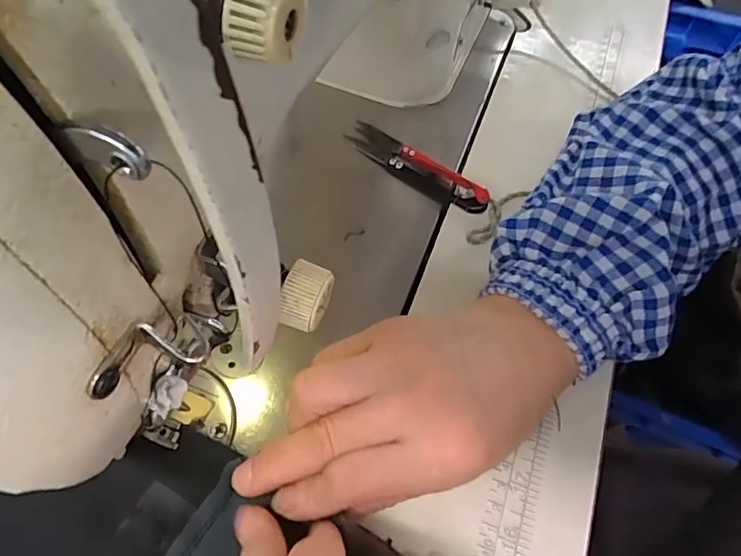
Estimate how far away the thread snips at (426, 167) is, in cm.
34.8
